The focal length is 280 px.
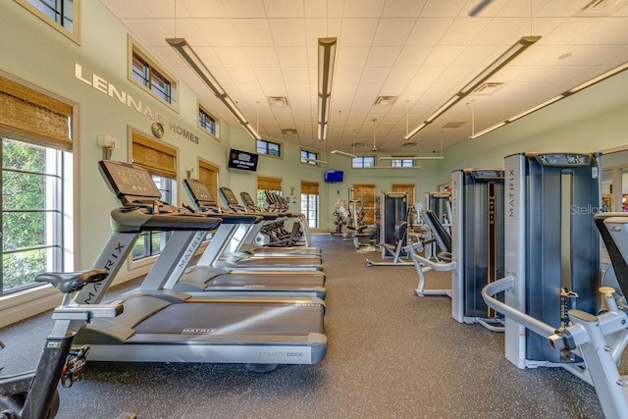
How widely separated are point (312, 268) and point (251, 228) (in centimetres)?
154

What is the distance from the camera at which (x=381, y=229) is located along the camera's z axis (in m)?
6.61

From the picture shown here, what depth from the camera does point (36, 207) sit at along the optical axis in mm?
3135

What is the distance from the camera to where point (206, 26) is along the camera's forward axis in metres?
3.91

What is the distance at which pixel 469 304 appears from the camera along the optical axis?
8.84 ft

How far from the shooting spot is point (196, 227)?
73.9 inches

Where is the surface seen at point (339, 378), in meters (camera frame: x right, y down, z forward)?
(0.16, 1.10, 1.79)

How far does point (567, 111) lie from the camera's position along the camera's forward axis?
20.2 feet

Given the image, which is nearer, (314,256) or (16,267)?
(16,267)

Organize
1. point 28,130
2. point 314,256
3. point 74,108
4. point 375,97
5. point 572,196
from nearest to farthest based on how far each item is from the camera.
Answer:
point 572,196 < point 28,130 < point 74,108 < point 314,256 < point 375,97

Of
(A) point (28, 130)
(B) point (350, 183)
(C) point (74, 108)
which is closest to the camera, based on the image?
(A) point (28, 130)

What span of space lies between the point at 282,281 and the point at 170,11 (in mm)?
3814

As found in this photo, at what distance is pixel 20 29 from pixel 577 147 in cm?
913

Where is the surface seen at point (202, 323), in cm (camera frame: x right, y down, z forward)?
(-84, 86, 208)

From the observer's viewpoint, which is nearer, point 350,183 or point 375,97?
point 375,97

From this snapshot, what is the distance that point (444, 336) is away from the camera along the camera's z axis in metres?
2.41

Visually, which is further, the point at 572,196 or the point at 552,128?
the point at 552,128

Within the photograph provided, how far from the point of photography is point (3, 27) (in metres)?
2.50

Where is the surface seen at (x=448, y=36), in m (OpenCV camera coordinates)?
(2.02, -2.59, 4.13)

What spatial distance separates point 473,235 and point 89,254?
4490 millimetres

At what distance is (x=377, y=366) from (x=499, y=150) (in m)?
9.07

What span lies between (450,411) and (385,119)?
25.0 ft

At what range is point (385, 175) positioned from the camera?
41.9 ft
